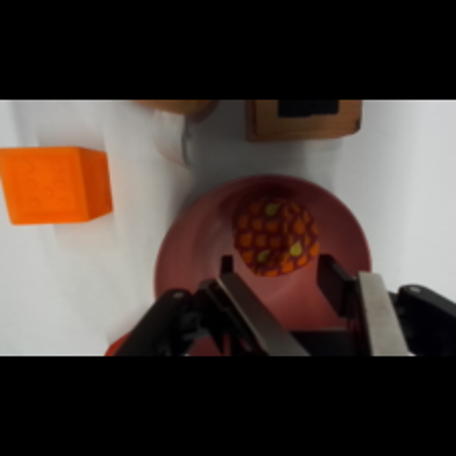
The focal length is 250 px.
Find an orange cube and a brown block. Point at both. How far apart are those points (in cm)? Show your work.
Orange cube: pixel (39, 184), depth: about 17.7 cm
Brown block: pixel (263, 121), depth: about 18.0 cm
Offset across the image: about 16.8 cm
Depth offset = 18.0 - 17.7 = 0.3 cm
Straight-line distance = sqrt(offset across the image^2 + depth offset^2) = sqrt(16.8^2 + 0.3^2) = 16.8 cm
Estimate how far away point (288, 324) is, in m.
0.246
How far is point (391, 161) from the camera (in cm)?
24.2
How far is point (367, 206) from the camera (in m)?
0.250
